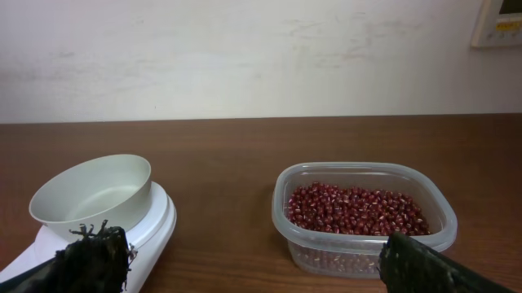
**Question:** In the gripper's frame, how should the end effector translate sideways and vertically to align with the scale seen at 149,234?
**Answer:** left by 0.120 meters, then down by 0.137 meters

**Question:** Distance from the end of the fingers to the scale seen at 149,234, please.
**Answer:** roughly 0.235 meters

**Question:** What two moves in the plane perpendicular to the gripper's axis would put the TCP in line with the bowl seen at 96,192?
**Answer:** left by 0.209 meters, then down by 0.123 meters

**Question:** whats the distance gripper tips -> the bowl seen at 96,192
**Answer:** roughly 0.319 meters

